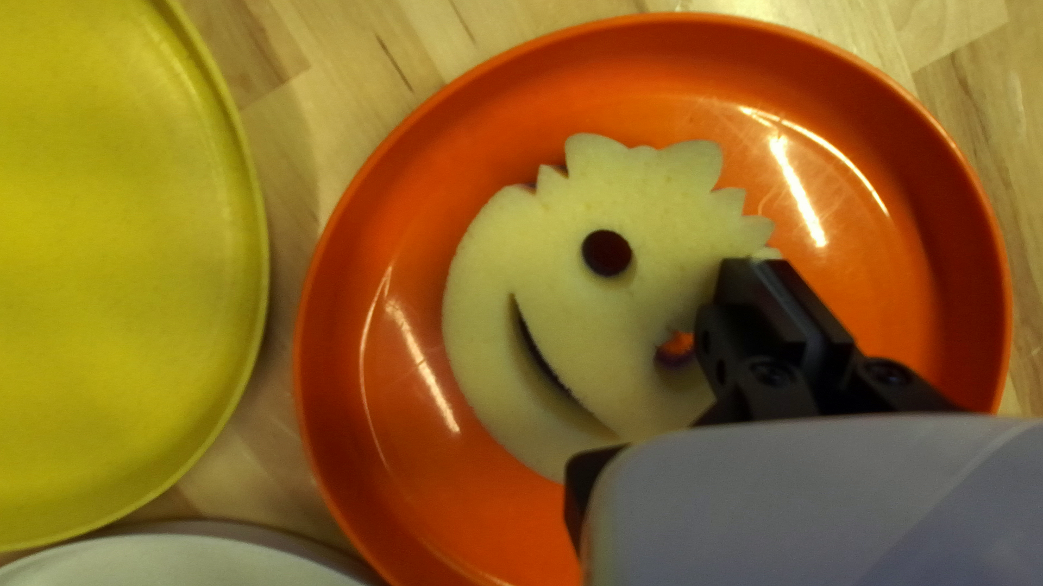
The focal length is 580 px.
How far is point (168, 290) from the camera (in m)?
0.21
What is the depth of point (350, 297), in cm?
20.3
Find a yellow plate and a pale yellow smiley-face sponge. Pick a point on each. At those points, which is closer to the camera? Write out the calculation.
Yellow plate: at (136, 239), depth ~ 20.1 cm
Pale yellow smiley-face sponge: at (527, 292), depth ~ 16.5 cm
Compare the depths: 16.5 < 20.1
Answer: pale yellow smiley-face sponge
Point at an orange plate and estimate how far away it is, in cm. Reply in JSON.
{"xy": [849, 167], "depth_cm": 20.3}
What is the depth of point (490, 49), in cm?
19.0
